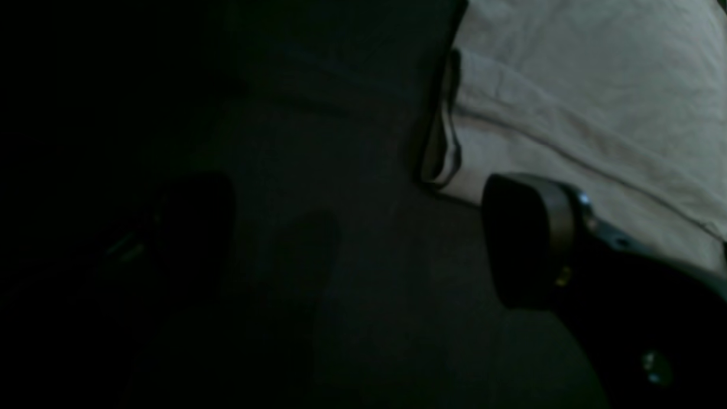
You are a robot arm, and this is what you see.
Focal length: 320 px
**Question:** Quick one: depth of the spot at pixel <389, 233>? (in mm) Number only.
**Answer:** 204

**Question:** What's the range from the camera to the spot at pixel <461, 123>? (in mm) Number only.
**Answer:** 213

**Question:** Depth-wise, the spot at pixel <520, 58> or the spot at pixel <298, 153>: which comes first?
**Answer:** spot at pixel <298, 153>

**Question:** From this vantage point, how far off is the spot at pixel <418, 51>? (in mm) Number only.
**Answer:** 208

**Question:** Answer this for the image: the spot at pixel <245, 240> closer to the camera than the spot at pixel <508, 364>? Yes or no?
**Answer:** Yes

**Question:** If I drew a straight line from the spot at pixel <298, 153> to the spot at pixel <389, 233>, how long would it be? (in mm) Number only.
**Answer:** 74

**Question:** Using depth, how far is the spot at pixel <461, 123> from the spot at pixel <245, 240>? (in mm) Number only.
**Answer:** 154

